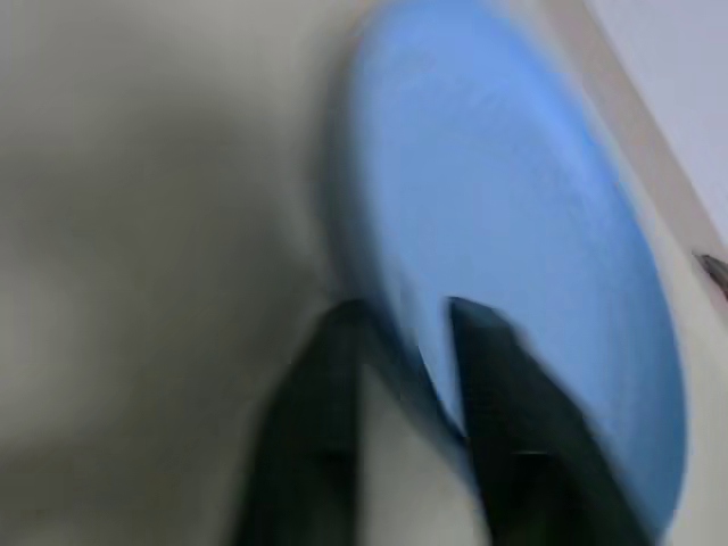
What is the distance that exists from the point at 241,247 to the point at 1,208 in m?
0.041

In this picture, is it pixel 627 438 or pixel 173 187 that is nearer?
pixel 173 187

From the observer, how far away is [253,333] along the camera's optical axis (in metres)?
0.091

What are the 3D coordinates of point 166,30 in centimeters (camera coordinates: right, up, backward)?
(-4.5, 5.6, -10.0)

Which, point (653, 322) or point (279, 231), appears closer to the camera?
point (279, 231)

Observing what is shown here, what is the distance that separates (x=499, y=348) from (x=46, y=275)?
0.076 metres

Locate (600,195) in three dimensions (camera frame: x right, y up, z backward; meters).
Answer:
(0.118, 0.041, -0.223)

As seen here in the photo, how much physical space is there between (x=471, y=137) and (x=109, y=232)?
0.449 feet

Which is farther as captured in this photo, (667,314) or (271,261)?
(667,314)

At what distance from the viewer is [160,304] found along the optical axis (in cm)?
8.2

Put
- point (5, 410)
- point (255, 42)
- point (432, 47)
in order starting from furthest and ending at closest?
point (432, 47)
point (255, 42)
point (5, 410)

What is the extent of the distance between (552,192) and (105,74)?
18.3 cm

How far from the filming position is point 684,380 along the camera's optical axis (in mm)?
198

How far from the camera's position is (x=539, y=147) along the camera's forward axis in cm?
20.8

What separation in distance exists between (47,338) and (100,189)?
0.027m

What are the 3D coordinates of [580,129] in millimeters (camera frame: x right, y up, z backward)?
(106, 72, -217)

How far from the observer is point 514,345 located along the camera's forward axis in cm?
8.0

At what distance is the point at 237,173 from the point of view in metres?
0.100

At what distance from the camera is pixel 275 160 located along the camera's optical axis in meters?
0.109

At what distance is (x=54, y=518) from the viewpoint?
0.212 ft

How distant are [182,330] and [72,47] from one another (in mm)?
58

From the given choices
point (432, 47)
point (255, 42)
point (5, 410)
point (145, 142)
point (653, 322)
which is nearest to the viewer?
point (5, 410)

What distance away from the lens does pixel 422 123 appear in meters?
0.153
